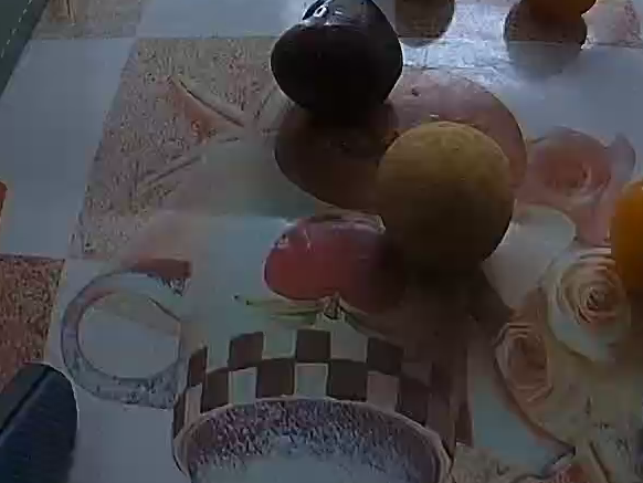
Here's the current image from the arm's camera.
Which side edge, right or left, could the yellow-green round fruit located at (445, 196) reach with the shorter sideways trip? right
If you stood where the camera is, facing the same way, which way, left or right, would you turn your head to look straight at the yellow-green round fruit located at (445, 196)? right
